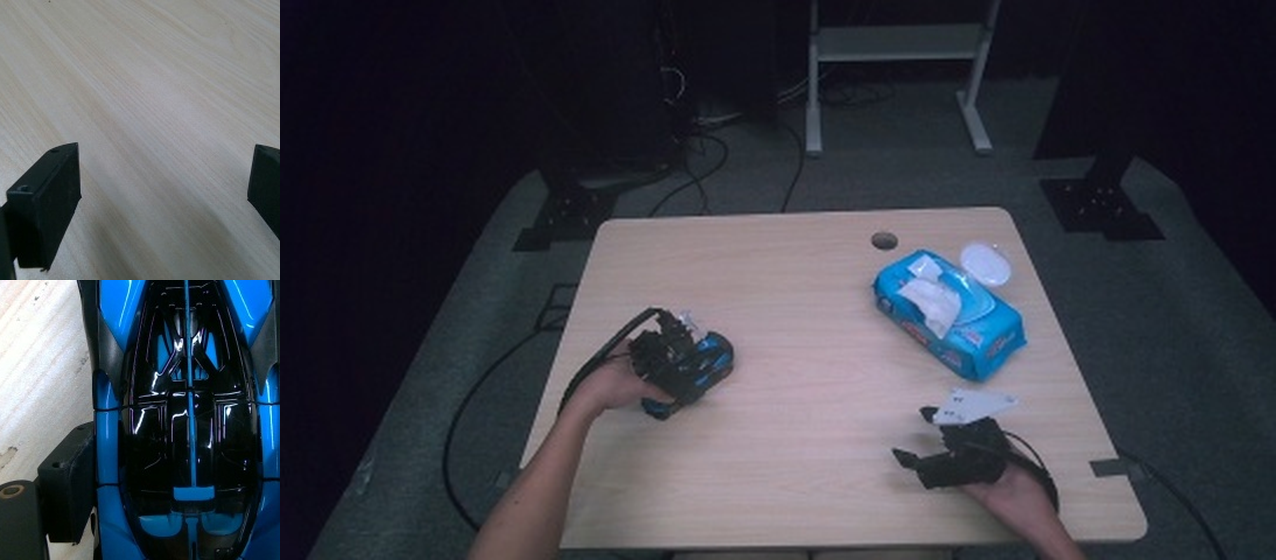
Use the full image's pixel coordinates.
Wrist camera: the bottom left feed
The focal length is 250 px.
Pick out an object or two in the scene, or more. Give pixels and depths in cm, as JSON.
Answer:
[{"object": "toy car", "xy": [188, 426], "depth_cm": 7.2}]

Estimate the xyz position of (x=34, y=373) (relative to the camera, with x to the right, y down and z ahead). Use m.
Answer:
(-0.045, -0.020, 0.113)

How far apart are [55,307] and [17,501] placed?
0.08 meters

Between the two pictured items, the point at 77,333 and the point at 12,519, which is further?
the point at 77,333

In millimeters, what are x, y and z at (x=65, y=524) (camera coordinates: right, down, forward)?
(-19, 27, 67)

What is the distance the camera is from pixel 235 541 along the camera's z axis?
0.231ft

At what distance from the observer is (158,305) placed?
76 mm

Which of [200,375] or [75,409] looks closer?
[200,375]

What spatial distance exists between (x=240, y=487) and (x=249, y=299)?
0.05 m

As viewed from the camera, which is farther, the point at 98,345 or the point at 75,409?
the point at 75,409

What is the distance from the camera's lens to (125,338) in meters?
0.08

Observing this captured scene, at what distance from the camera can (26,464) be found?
11.4 cm

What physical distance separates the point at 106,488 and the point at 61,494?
0.02 meters

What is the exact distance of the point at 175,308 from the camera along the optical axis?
75 millimetres

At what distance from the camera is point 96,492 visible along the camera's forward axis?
0.262ft

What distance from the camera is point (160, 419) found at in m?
0.07

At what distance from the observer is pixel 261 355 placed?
0.231 feet

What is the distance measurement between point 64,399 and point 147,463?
55 mm
